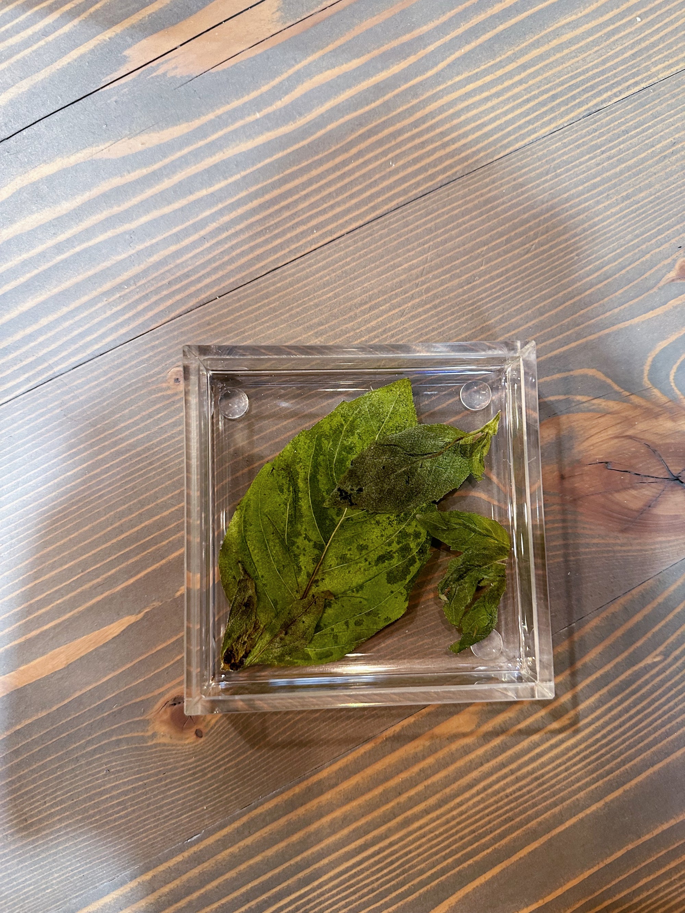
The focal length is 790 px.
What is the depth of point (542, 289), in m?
0.239
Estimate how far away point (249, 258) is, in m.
0.238
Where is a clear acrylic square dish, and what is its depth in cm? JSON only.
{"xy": [422, 638], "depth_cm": 23.0}
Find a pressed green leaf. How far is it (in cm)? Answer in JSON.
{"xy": [321, 544], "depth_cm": 21.9}
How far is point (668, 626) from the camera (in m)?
0.237
